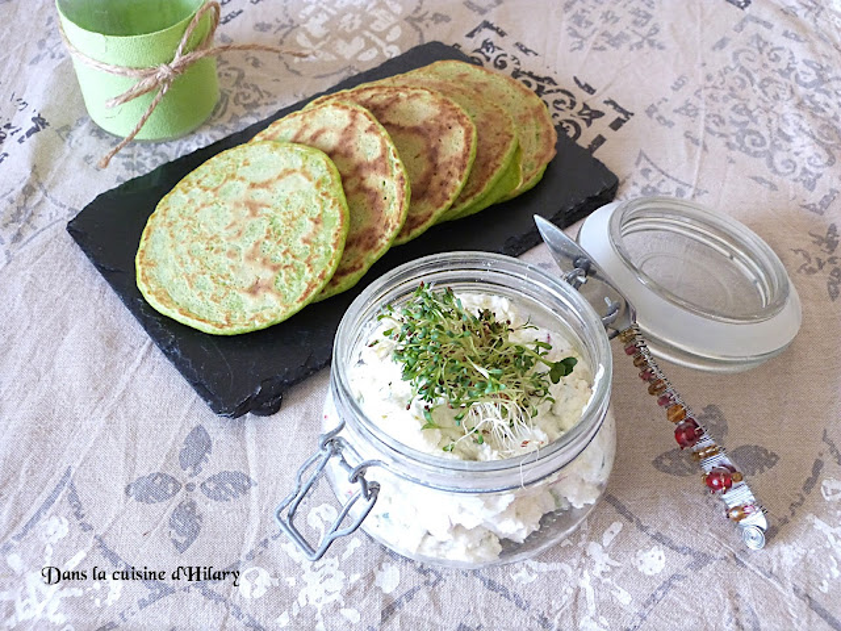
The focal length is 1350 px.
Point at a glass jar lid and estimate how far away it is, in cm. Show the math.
Pixel: (697, 281)
Edge pixels: (594, 213), (786, 345)
Span in pixels = √((786 − 594)² + (345 − 213)²) = 233 px
Actual span ≈ 10.0 cm
Distance = focal length × actual span / span in pixels = 1350 × 10.0 / 233 = 57.9 cm
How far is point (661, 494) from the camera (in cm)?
52.8
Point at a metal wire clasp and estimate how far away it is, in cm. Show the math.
Pixel: (305, 487)
Edge pixels: (302, 551), (343, 422)
Span in pixels = √((343 − 302)² + (551 − 422)²) = 135 px
Actual span ≈ 4.7 cm
Distance = focal length × actual span / span in pixels = 1350 × 4.7 / 135 = 47.0 cm
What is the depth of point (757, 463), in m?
0.539
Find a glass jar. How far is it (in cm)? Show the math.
Pixel: (459, 487)
Edge pixels: (314, 558), (577, 292)
Span in pixels = √((577 − 314)² + (558 − 292)²) = 374 px
Actual span ≈ 13.3 cm
Distance = focal length × actual span / span in pixels = 1350 × 13.3 / 374 = 48.0 cm
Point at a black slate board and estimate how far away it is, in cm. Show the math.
Pixel: (319, 322)
Edge pixels: (130, 310), (615, 176)
Span in pixels = √((615 − 130)² + (310 − 176)²) = 503 px
Actual span ≈ 22.3 cm
Distance = focal length × actual span / span in pixels = 1350 × 22.3 / 503 = 59.9 cm
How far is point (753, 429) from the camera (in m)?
0.548
